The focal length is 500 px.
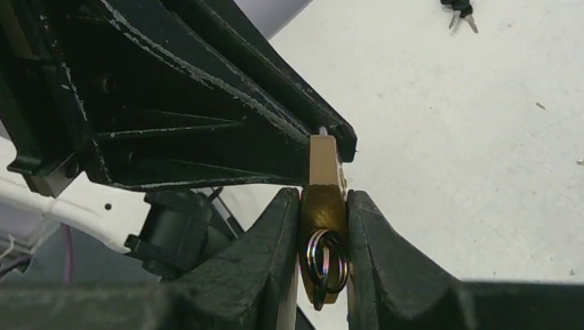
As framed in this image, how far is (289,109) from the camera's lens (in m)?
0.167

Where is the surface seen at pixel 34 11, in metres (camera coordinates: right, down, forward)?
(-0.068, -0.041, 0.134)

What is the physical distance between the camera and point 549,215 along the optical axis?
1.546 ft

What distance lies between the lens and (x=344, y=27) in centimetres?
70.7

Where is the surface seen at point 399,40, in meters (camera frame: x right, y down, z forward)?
(0.145, -0.168, 0.651)

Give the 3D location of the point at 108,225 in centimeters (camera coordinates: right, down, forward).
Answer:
(-17.2, 5.6, 48.5)

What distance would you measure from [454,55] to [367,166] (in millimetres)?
179

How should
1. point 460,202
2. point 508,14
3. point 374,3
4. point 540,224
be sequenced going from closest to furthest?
point 540,224
point 460,202
point 508,14
point 374,3

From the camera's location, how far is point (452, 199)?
0.525m

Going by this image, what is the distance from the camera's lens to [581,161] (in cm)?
47.8

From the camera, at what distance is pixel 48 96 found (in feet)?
0.515

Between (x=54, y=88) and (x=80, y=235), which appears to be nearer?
(x=54, y=88)

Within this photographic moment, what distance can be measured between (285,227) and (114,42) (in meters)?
0.082

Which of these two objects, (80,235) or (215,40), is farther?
(80,235)

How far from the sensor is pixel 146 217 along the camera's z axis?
503mm

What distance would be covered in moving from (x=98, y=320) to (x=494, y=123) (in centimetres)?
56.2

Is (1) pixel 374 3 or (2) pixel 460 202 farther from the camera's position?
(1) pixel 374 3

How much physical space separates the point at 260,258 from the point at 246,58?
0.087 meters

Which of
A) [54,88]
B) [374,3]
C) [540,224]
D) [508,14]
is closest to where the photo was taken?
[54,88]

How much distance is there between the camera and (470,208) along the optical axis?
511mm

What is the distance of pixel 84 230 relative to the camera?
486mm

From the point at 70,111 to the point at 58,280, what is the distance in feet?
2.165

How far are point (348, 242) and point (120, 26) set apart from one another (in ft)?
0.272
